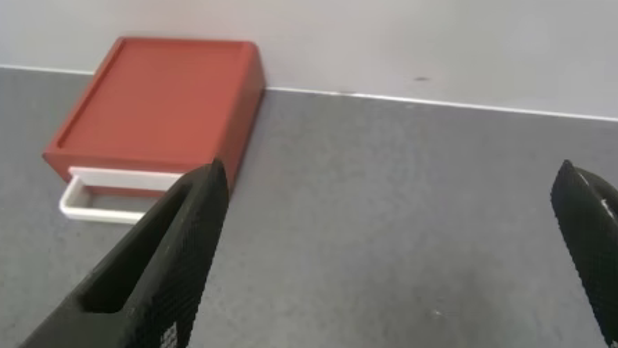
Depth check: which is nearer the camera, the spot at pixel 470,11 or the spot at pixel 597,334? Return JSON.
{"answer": "spot at pixel 597,334"}
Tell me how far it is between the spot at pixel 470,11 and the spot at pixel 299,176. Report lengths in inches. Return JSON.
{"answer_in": 11}
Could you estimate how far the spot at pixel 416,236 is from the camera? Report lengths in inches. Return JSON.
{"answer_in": 20}
